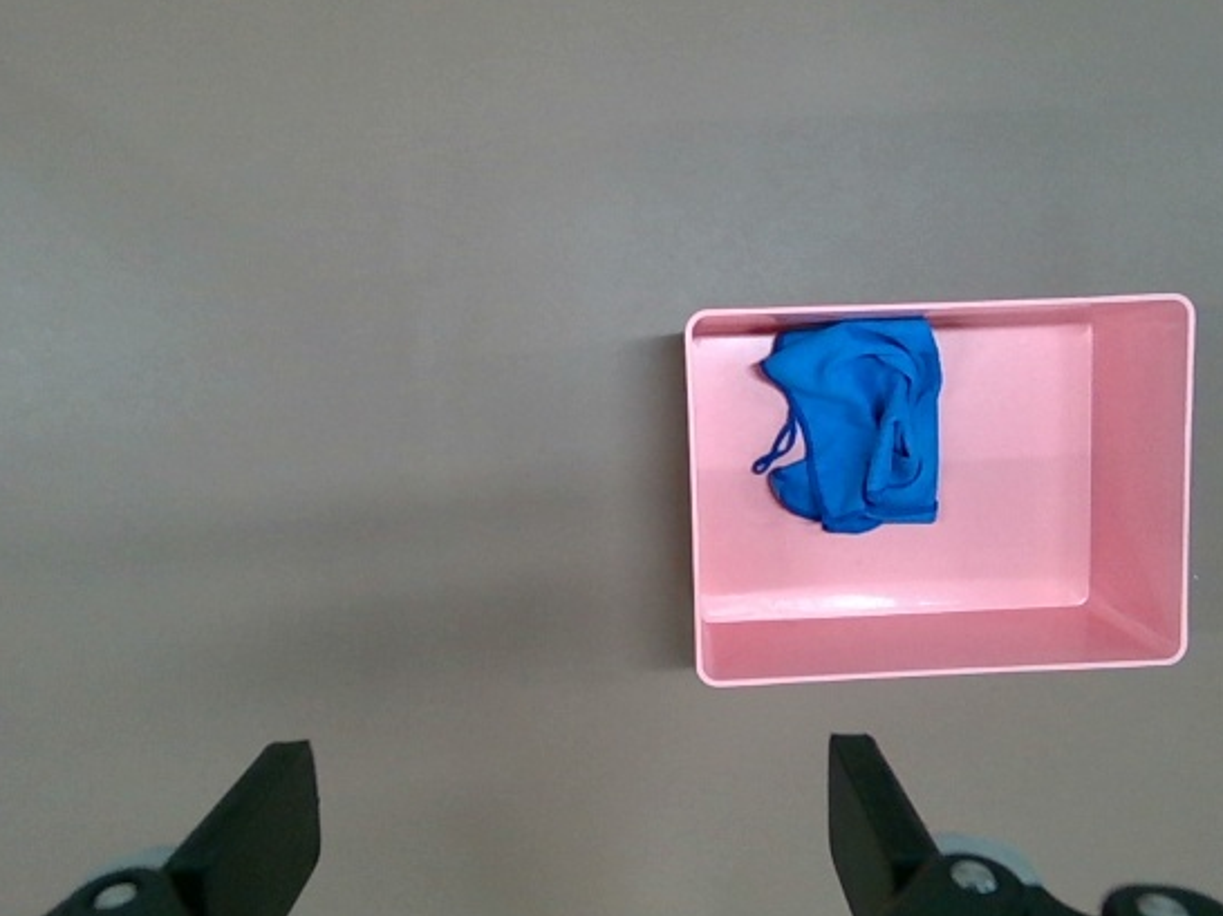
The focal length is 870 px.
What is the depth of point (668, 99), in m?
0.625
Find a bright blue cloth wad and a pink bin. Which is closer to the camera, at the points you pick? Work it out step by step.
Bright blue cloth wad: pixel (861, 379), depth ≈ 60.3 cm
Pink bin: pixel (1051, 567), depth ≈ 66.4 cm
Depths: 60.3 < 66.4
Answer: bright blue cloth wad
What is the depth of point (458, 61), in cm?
62.1
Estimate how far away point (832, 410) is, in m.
0.616
